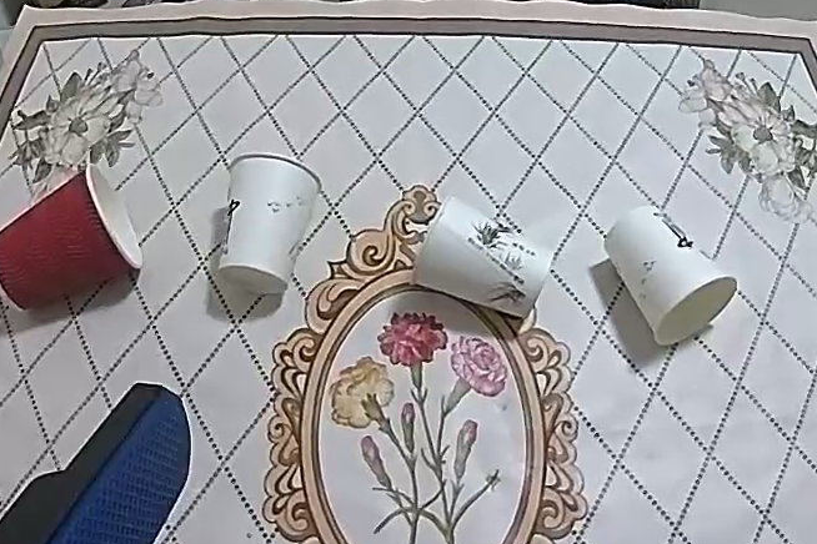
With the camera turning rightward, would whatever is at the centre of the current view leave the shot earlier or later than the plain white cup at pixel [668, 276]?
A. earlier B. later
A.
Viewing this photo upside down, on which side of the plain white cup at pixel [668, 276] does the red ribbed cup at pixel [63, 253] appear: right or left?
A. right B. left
A.
